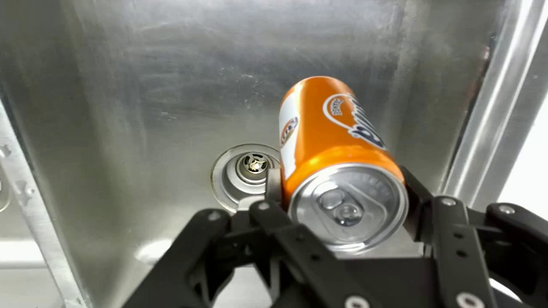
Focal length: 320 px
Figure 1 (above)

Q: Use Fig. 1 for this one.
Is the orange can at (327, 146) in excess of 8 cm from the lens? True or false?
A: True
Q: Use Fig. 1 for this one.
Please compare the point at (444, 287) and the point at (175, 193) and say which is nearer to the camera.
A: point at (444, 287)
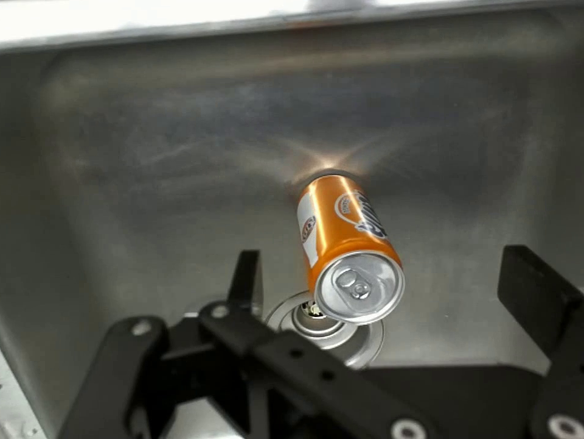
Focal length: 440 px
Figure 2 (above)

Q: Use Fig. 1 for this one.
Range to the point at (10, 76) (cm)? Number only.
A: 23.5
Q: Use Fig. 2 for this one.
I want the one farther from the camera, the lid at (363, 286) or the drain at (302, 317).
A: drain
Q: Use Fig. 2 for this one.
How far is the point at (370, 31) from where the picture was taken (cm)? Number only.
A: 28.8
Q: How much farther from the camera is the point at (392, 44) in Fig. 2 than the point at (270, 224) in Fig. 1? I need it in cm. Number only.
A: 18.4
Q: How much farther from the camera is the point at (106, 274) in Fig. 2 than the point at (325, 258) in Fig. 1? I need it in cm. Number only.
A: 26.6
